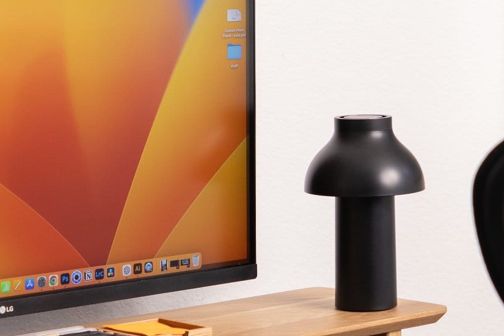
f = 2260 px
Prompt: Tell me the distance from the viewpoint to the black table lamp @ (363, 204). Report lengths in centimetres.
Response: Roughly 248.6 cm.

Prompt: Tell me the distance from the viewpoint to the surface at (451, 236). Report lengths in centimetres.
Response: Roughly 303.8 cm.

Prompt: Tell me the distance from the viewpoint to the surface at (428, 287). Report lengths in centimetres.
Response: Roughly 301.4 cm.

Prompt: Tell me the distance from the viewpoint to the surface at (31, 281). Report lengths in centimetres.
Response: Roughly 227.7 cm.

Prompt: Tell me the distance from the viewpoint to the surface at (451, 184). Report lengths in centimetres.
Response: Roughly 302.8 cm.

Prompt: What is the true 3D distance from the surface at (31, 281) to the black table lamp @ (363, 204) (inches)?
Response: Roughly 15.9 in.

